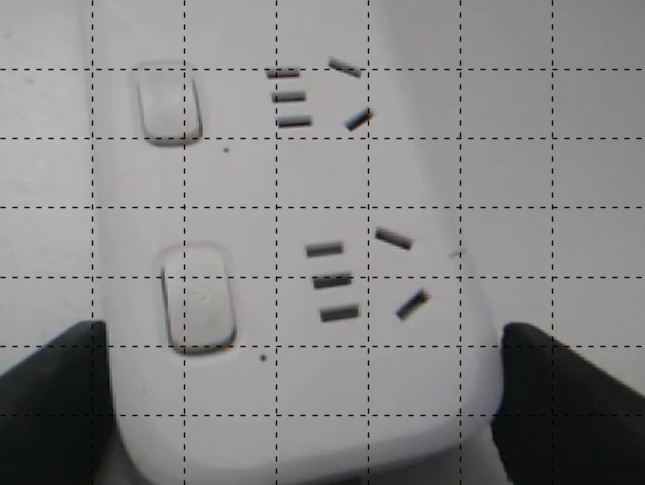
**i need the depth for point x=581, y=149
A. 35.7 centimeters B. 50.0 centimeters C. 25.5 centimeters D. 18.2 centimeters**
D

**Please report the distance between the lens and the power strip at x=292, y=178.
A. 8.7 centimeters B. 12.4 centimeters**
B

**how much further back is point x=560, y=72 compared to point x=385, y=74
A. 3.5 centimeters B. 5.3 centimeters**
B

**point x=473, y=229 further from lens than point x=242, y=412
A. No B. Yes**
B

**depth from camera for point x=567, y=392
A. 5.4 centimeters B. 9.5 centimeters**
B

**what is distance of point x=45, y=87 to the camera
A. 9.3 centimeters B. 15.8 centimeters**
B

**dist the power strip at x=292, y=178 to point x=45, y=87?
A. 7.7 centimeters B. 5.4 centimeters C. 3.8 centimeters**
A

